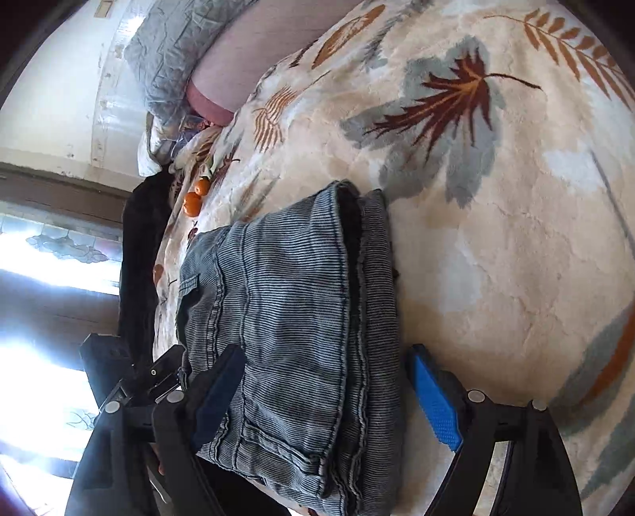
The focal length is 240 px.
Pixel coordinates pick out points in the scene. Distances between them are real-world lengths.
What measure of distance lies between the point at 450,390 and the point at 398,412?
36mm

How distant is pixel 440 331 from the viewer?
4.03 inches

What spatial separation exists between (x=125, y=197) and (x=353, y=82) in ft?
4.755

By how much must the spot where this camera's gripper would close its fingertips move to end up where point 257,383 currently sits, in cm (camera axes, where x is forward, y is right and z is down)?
(0.1, -3.9, 2.4)

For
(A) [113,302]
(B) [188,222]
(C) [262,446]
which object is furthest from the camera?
(A) [113,302]

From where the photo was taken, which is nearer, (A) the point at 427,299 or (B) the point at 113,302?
(A) the point at 427,299

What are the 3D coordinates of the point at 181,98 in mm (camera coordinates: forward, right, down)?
(460, -397, -515)

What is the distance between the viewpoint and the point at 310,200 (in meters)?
0.129

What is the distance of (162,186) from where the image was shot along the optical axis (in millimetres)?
706

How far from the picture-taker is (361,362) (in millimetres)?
106

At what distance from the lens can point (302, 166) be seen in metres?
0.198

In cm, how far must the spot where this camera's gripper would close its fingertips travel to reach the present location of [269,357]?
3.1

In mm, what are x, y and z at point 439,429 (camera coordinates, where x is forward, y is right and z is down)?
(70, 44, 55)

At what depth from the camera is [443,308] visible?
104 mm

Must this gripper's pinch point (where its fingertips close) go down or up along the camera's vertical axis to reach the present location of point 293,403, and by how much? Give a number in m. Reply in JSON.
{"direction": "down", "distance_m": 0.028}

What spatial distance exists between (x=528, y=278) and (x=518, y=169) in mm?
54

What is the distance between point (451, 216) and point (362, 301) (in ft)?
0.205

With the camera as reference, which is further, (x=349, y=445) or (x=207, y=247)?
(x=207, y=247)

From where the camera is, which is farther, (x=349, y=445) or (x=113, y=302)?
(x=113, y=302)

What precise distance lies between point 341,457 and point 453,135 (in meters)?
0.187

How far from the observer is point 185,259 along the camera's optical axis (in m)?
0.229

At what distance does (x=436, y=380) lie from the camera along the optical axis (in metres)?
0.082

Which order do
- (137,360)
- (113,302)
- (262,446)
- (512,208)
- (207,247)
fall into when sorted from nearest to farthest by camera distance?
(512,208) < (262,446) < (207,247) < (137,360) < (113,302)

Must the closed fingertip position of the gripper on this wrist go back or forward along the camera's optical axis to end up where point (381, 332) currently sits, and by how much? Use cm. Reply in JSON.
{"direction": "back", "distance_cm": 1.9}

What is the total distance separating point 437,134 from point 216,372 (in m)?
0.173

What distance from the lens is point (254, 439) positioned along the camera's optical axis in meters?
0.122

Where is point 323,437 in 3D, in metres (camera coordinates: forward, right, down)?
(0.102, 0.001, 0.077)
